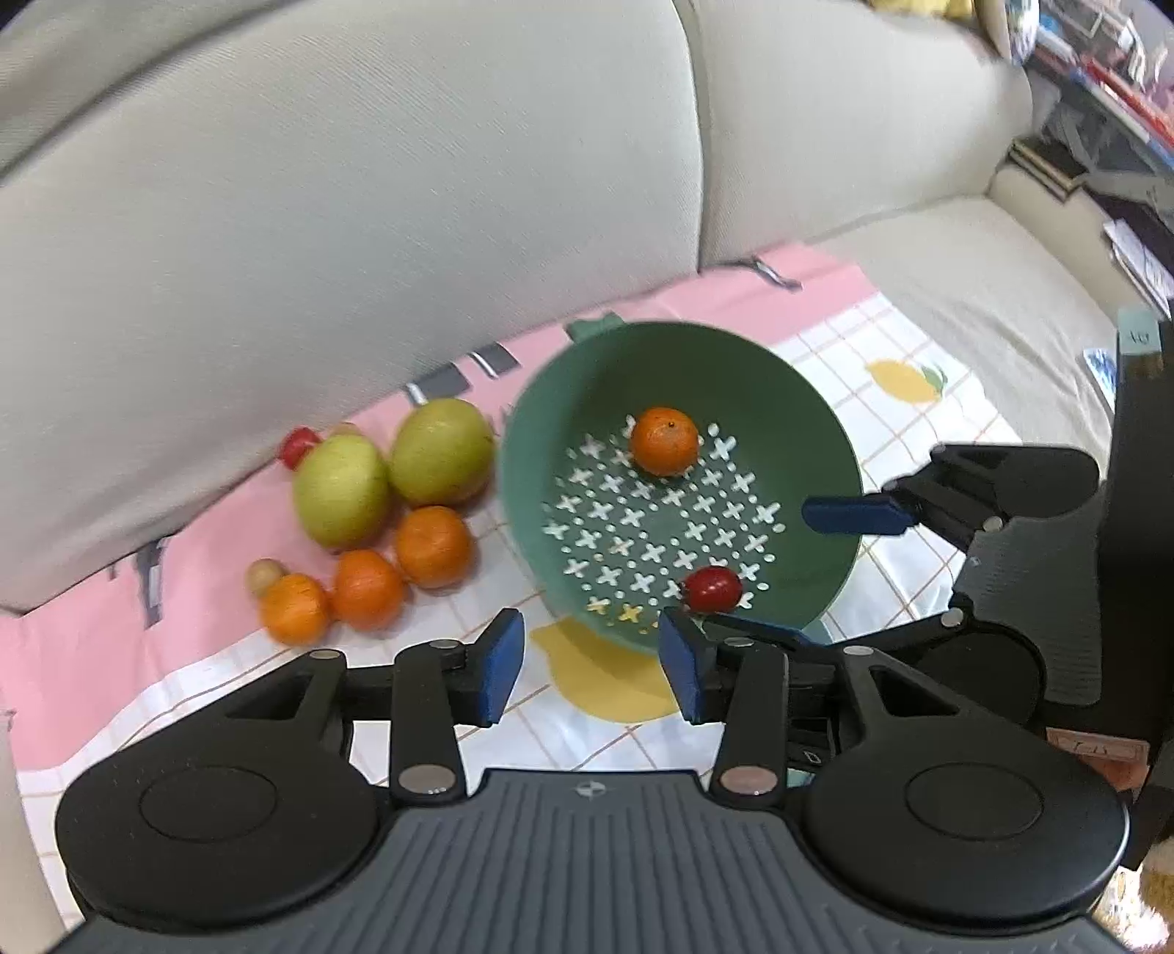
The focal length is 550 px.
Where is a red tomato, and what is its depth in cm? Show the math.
Position in the image: (711, 588)
Opposite edges: (682, 590), (742, 588)
Span in pixels = sqrt((742 - 682)^2 + (590 - 588)^2) = 60 px
Real span ≈ 3.5 cm
Distance from the camera = focal length * real span / span in pixels = 550 * 3.5 / 60 = 32.1 cm
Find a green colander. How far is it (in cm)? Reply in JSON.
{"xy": [609, 538], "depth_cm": 34.0}
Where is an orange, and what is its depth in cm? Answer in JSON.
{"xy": [368, 594], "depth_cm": 28.2}
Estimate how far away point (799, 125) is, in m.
0.41
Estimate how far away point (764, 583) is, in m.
0.32
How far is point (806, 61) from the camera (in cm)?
36.7
